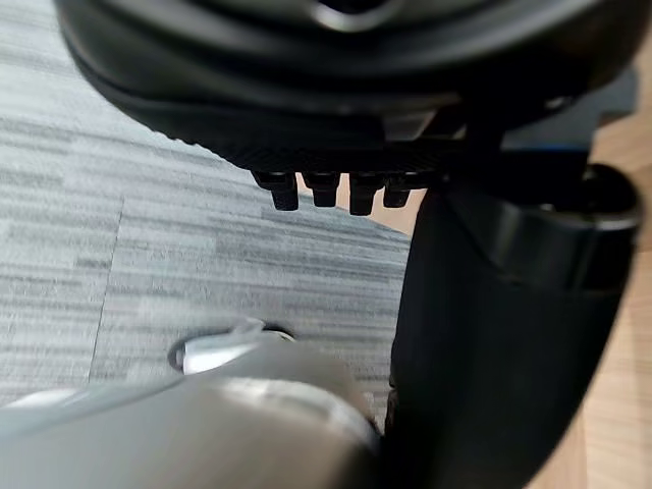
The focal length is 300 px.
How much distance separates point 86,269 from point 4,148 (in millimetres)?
245

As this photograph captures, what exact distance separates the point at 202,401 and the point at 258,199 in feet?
1.676

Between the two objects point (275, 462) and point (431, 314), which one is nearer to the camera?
point (431, 314)

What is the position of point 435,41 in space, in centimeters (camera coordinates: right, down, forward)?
(1.2, -2.8, 4.0)

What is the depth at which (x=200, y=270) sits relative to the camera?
55.1 centimetres

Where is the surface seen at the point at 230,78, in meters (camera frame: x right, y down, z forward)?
(-0.016, -0.026, 0.044)

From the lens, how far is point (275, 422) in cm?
12.3

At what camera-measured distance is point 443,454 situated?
0.217 ft

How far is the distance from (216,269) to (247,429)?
478mm

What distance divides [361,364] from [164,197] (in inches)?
19.30

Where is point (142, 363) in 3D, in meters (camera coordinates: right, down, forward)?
(-0.324, 0.171, 0.500)

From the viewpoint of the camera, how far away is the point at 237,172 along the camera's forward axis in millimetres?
605

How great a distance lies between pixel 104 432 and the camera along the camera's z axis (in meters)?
0.132

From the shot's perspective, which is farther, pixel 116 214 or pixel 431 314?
pixel 116 214

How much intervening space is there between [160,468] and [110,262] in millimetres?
517

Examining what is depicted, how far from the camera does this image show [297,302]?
1.957 feet

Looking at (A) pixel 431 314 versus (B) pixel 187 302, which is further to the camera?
(B) pixel 187 302

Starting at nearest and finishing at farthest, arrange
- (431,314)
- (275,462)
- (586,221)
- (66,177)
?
(586,221) < (431,314) < (275,462) < (66,177)

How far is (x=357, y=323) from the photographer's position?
2.058 ft

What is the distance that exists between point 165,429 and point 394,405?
0.111 metres

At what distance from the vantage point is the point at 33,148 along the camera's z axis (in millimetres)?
504

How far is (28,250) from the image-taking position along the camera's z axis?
1.568 ft

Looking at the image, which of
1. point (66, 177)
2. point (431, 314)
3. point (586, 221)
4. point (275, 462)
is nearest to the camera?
point (586, 221)
